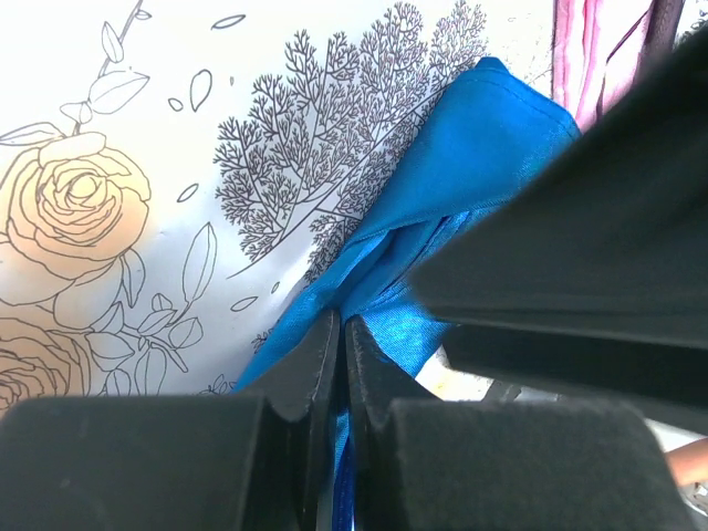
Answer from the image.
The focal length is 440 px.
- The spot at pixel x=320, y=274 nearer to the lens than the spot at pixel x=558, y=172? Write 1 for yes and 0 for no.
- 0
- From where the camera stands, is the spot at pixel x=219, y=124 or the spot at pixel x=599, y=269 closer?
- the spot at pixel x=599, y=269
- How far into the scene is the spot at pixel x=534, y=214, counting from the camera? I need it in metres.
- 0.084 meters
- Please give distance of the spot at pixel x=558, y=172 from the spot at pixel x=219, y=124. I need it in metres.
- 0.073 meters
